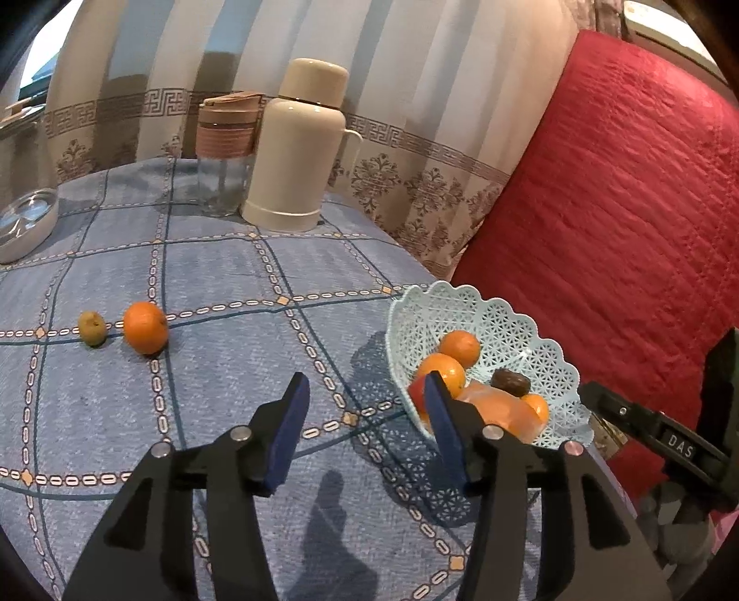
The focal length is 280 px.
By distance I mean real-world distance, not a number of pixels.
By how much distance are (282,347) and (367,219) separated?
1.196 ft

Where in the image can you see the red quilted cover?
(623, 222)

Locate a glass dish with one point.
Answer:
(25, 222)

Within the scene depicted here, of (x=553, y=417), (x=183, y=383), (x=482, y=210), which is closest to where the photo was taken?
(x=183, y=383)

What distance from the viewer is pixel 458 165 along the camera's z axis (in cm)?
74.1

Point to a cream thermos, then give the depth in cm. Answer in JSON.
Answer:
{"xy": [298, 148], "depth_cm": 31.5}

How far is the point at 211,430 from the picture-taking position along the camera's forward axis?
14.8cm

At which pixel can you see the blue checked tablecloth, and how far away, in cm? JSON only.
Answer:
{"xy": [221, 370], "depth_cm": 18.5}

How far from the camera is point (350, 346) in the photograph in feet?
0.814

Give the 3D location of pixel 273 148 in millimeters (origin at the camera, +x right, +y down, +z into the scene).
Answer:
(-120, -201, 311)

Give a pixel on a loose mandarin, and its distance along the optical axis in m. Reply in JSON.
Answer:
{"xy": [145, 327], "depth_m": 0.154}

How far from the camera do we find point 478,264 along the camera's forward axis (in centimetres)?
108.5

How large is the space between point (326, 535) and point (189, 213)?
412 mm

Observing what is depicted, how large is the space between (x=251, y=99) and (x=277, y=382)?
1.093ft

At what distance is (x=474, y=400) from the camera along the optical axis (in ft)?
0.600

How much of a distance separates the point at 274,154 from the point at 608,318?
1.025 m

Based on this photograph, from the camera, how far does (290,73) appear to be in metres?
0.266

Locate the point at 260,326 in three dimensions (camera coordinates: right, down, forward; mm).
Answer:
(-90, 18, 229)

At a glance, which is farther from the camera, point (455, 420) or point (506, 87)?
point (506, 87)

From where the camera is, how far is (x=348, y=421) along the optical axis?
0.619ft

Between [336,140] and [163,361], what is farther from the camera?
[336,140]

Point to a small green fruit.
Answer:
(93, 328)

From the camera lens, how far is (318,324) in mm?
256
